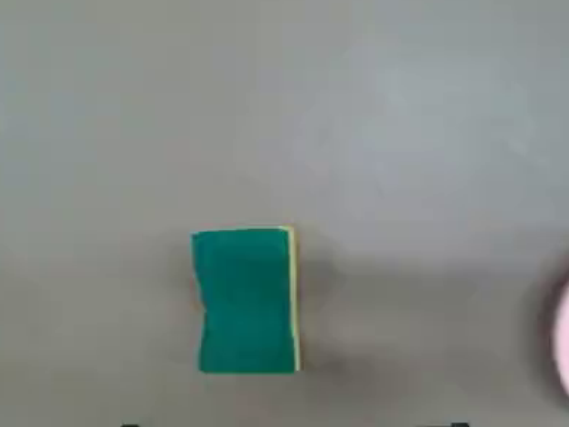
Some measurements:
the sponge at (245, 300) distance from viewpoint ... 38.9 centimeters
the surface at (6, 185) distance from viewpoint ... 44.0 centimeters
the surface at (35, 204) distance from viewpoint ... 43.6 centimeters
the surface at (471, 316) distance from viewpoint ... 38.0 centimeters
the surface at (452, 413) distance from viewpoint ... 38.5 centimeters
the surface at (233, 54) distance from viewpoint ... 40.3 centimeters
